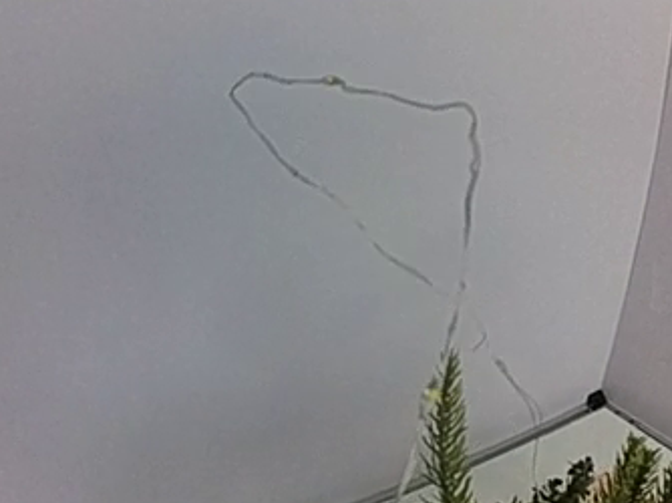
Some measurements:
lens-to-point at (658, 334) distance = 893mm.
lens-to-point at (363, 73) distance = 583mm.
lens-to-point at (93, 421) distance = 564mm.
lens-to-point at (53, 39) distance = 443mm.
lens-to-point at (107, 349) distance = 549mm.
